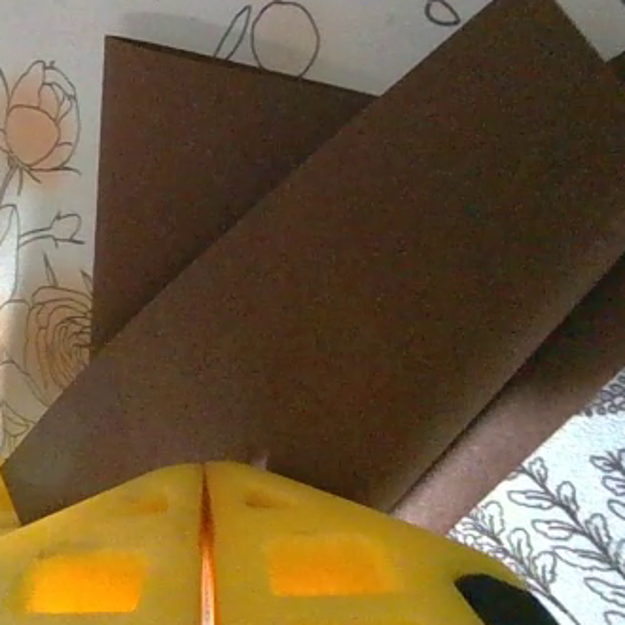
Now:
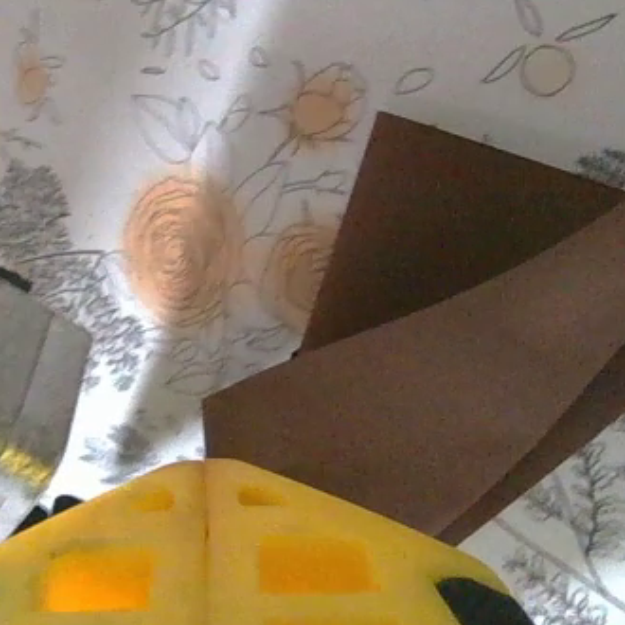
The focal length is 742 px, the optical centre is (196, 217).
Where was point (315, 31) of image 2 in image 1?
[5, 18]
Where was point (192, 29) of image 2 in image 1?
out of view
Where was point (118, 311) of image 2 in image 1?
out of view
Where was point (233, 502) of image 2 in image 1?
on the gripper
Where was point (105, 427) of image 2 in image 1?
out of view
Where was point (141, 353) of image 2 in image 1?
out of view
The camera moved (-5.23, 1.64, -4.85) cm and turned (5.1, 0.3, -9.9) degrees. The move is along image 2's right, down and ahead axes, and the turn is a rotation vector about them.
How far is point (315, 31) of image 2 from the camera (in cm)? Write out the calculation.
Match in image 1: (5, 18)
Lens distortion: small
With the camera's turn undone = (5, 18) rotated by (-5.1, -0.3, 9.9) degrees = (36, 57)
Disparity in x = 36 - 315 = -279 px
Pixels from centre = 36 - 196 = -160 px
Depth = (focal length * move right - pixels from centre * move ahead) / disparity = (742 * (-5.23) - (-160) * (-4.85)) / (-279) = (-3880.66 - 776) / (-279) = -4656.66 / (-279) = 16.7 cm
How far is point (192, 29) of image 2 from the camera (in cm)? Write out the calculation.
Match in image 1: out of view, so can't triangulate
Depth ~ 19.0 cm
